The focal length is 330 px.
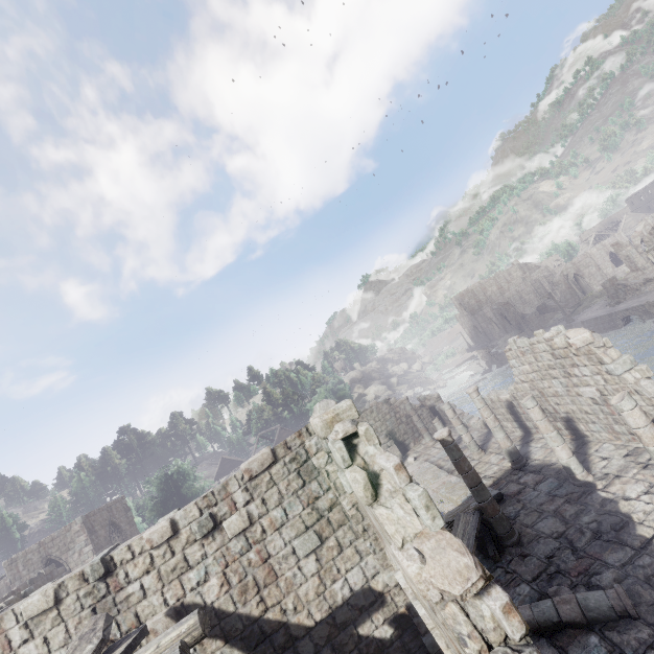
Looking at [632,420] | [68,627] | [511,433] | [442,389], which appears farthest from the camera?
[442,389]

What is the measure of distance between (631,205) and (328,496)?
99292 millimetres

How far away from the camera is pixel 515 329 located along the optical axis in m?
59.8

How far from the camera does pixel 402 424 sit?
27.8 meters

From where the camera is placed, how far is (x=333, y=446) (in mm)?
5125

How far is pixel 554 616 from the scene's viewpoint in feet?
25.3

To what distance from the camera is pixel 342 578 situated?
7.63 m

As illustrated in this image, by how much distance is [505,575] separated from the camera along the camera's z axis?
32.8 ft

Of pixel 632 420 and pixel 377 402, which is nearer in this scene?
pixel 632 420

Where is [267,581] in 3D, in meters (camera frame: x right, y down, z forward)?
(-1.33, 5.71, 7.49)

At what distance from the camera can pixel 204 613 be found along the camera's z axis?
549cm

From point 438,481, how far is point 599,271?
56.2 m

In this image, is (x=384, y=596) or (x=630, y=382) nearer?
(x=384, y=596)

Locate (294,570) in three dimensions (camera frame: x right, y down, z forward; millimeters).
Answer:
(-750, 5546, 7590)

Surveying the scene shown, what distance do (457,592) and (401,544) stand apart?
2.63ft

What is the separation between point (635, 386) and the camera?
439 inches

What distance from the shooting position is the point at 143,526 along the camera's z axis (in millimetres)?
46534

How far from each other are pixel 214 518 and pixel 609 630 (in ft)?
28.9

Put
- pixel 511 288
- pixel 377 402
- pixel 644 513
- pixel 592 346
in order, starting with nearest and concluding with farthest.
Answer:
1. pixel 644 513
2. pixel 592 346
3. pixel 377 402
4. pixel 511 288

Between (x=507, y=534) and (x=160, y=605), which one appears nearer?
(x=160, y=605)

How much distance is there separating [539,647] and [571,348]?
30.5ft

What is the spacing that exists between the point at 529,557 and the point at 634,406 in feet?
17.7

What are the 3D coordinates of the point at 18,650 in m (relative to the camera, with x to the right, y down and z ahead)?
(-6.29, 6.59, 6.77)
